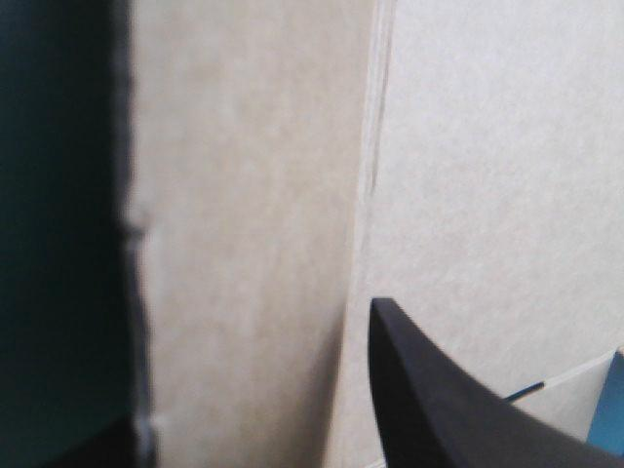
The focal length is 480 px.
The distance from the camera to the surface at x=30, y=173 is 3.9 in.
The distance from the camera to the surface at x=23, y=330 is 4.3 in.
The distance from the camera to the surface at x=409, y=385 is 3.1 in.
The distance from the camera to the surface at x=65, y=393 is 4.7 in.
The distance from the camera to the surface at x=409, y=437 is 3.1 in.
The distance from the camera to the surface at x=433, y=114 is 6.0 in.
